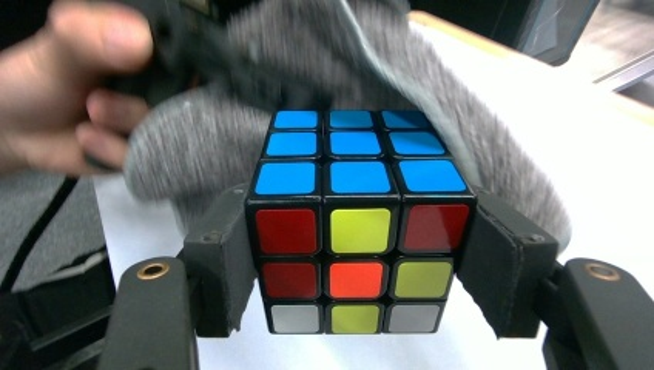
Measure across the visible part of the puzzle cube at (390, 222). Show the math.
Physical size ≈ 5.2 cm
Opposite edges: (249, 222), (468, 222)
Apparent size = 468 − 249 = 219 px
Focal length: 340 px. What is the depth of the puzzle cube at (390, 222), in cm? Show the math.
Depth = focal length × physical size ÷ apparent size = 340 × 5.2 ÷ 219 = 8.1 cm
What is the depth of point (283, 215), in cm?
7.8
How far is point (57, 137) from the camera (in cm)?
18.9
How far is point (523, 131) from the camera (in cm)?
34.6
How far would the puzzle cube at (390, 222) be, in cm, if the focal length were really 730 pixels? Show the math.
Depth = focal length × physical size ÷ apparent size = 730 × 5.2 ÷ 219 = 17.3 cm
